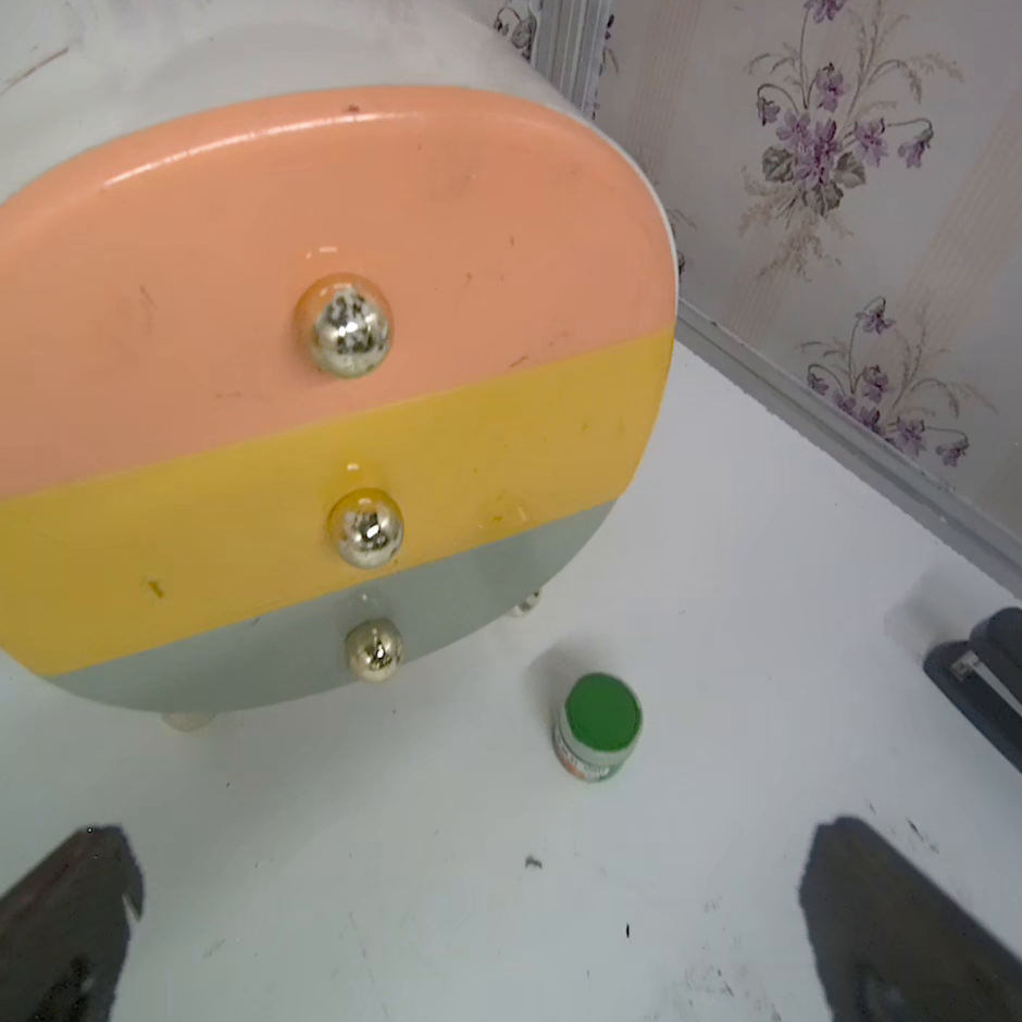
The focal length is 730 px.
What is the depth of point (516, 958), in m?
0.278
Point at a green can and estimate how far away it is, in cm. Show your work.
Pixel: (599, 719)
Endpoints: (571, 773), (621, 682)
Size in pixels = √((621 − 571)² + (773 − 682)²) = 104 px
True size ≈ 4.2 cm
Depth = focal length × true size ÷ size in pixels = 730 × 4.2 ÷ 104 = 29.5 cm
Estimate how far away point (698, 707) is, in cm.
34.2
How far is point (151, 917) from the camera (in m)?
0.278
